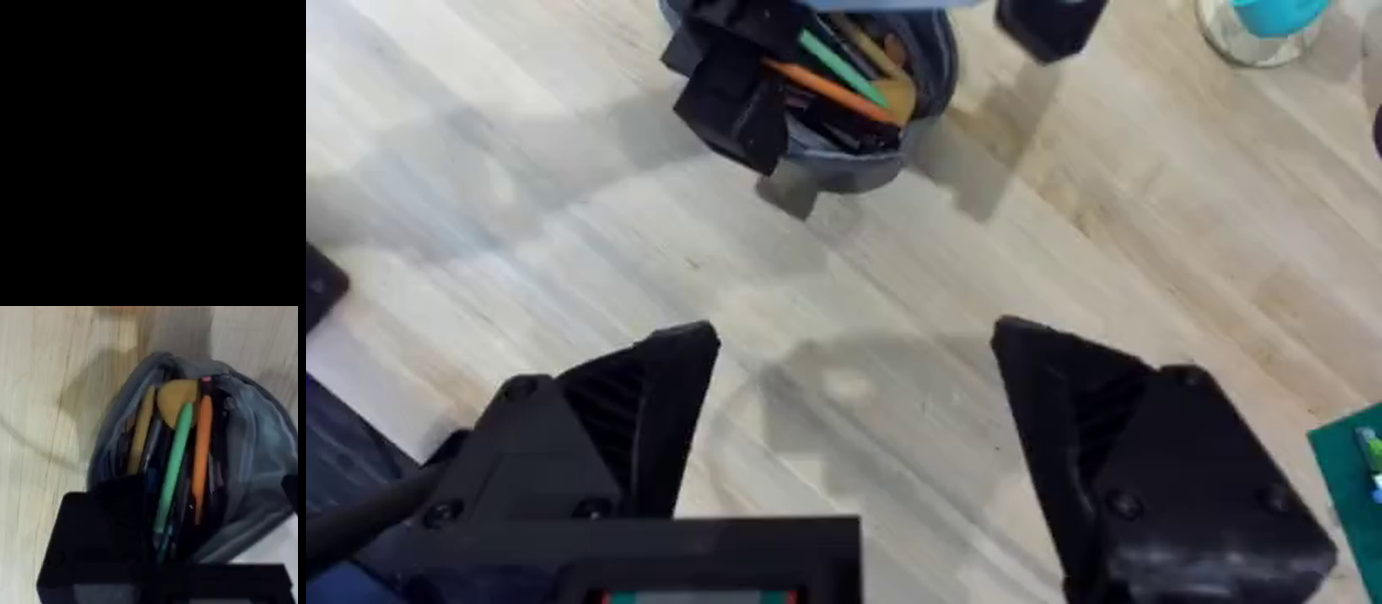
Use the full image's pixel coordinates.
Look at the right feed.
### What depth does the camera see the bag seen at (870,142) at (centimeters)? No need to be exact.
Depth: 43 cm.

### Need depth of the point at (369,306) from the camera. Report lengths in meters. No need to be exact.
Roughly 0.45 m.

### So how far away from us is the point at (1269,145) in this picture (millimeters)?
Approximately 482 mm.

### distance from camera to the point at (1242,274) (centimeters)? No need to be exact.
The point at (1242,274) sits about 48 cm away.

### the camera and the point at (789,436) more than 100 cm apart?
No

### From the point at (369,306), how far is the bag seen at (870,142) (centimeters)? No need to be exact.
Roughly 38 cm.

